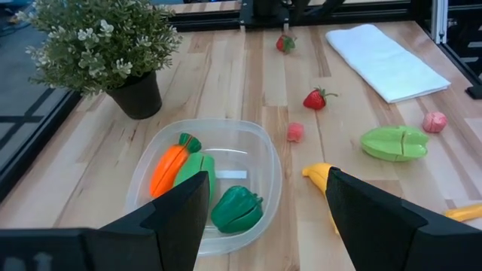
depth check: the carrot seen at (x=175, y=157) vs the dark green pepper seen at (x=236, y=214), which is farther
the carrot

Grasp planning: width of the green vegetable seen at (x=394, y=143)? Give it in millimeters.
45 mm

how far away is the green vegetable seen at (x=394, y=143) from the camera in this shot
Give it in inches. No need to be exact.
12 in

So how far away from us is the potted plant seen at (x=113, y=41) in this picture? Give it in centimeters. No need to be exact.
30 cm

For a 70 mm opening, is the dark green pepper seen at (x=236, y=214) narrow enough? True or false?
true

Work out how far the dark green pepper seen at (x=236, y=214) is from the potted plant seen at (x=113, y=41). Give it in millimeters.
260 mm

